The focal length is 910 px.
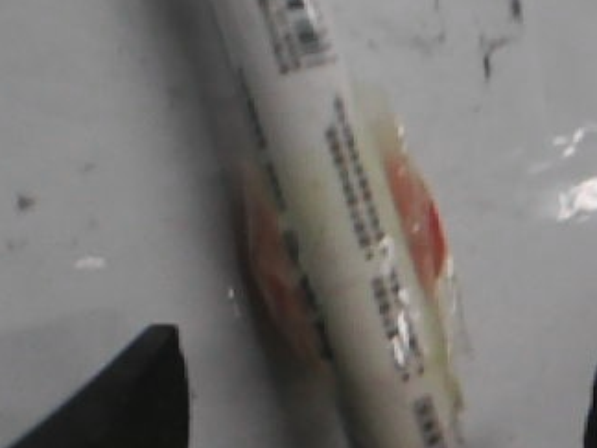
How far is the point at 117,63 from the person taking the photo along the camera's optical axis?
0.445ft

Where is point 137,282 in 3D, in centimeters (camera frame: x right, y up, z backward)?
(-2.3, -0.8, -13.8)

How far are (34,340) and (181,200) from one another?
2.8 centimetres

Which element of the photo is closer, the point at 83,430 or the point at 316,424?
the point at 83,430

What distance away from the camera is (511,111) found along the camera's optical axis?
6.20 inches

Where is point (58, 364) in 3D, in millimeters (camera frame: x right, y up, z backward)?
(-33, -19, -135)

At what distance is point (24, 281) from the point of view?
0.436 feet

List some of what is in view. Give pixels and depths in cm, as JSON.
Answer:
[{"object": "marker", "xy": [330, 216], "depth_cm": 12.5}]

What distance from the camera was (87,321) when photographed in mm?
136

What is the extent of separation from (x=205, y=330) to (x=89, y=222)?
0.024 m

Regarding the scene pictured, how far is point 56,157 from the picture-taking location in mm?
134

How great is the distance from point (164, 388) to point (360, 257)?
0.112 ft

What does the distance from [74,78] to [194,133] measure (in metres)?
0.019

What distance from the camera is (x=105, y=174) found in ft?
0.445

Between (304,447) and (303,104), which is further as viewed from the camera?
(304,447)

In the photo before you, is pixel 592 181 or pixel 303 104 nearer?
pixel 303 104

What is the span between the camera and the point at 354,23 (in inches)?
5.82

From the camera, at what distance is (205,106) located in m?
0.140
